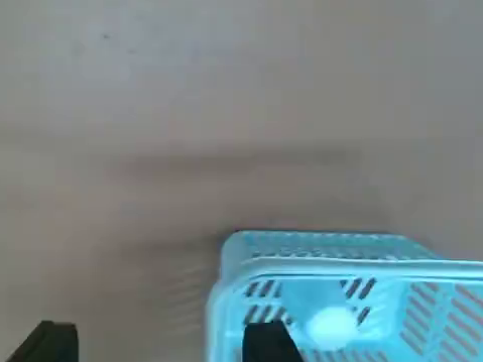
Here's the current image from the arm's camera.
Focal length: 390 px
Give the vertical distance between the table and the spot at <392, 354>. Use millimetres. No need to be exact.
34 mm.
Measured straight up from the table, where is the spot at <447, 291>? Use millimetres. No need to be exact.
78 mm.
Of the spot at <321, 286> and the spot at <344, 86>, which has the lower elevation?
The spot at <344, 86>.
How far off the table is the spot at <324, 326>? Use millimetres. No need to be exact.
91 mm.
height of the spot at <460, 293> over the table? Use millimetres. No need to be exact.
95 mm.
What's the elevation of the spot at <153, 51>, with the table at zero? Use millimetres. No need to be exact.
0 mm.
